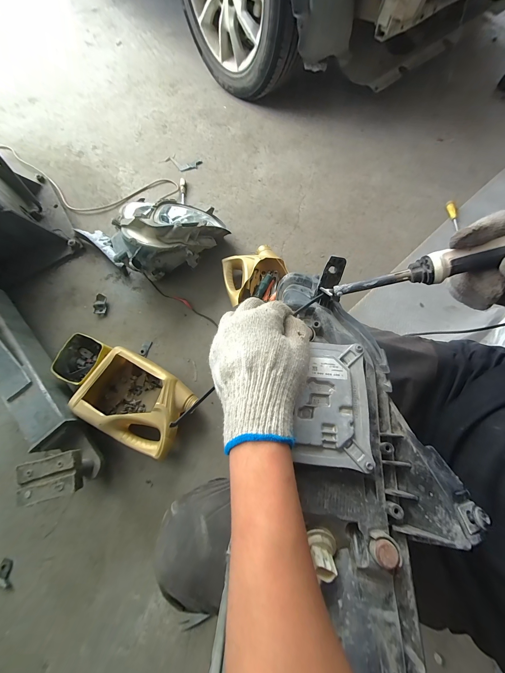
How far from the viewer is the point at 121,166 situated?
1.08 metres

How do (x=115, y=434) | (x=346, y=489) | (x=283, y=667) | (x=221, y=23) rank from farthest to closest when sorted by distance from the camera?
(x=221, y=23) → (x=115, y=434) → (x=346, y=489) → (x=283, y=667)

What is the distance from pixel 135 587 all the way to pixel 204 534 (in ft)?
1.66

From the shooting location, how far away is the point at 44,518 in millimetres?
628

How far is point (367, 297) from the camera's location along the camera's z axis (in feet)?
2.54

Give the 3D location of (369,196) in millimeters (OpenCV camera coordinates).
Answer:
(467, -559, 939)

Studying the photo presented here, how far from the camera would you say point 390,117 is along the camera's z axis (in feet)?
3.47

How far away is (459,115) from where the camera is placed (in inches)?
42.25

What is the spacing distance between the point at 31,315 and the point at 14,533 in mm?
644

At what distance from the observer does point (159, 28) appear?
4.904ft

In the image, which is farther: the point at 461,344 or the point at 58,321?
the point at 58,321

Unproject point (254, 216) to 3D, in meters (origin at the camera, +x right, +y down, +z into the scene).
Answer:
(0.009, -0.480, 0.940)

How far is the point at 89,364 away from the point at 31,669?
0.68 meters

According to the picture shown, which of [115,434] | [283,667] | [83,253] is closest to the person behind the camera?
[283,667]

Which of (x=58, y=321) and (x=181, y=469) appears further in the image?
(x=58, y=321)

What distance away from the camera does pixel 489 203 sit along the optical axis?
0.89 meters

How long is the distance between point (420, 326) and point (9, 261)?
1408mm

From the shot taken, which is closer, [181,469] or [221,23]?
[181,469]

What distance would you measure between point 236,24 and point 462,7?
3.492 feet

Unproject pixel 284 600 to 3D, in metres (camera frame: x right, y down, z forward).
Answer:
(0.017, 0.138, 0.123)

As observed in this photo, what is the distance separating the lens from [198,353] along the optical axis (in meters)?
0.75

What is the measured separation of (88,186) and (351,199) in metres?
1.14

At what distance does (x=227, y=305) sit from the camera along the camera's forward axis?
0.79m
